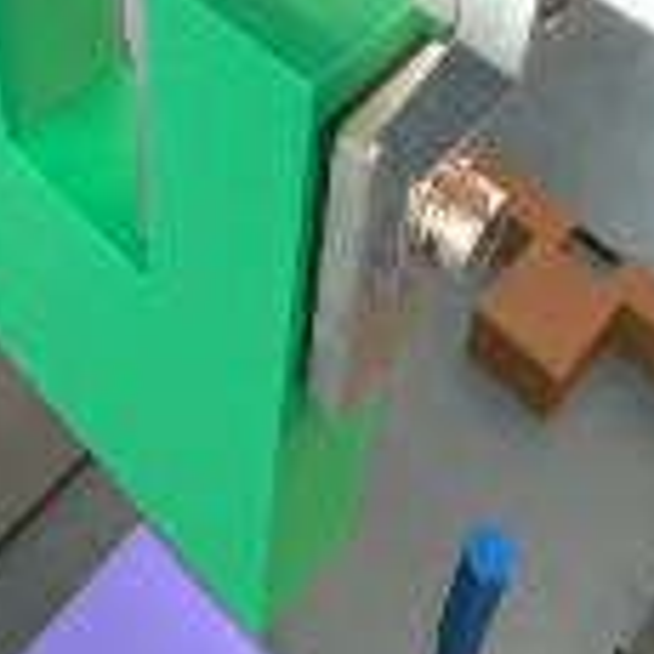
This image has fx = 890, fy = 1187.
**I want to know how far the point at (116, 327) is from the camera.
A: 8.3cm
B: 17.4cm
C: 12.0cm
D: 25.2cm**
B

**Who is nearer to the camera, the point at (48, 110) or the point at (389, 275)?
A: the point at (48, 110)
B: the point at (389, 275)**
B

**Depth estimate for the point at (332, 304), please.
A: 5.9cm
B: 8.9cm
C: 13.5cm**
C

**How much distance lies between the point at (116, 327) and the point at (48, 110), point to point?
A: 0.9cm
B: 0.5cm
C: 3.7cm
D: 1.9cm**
C

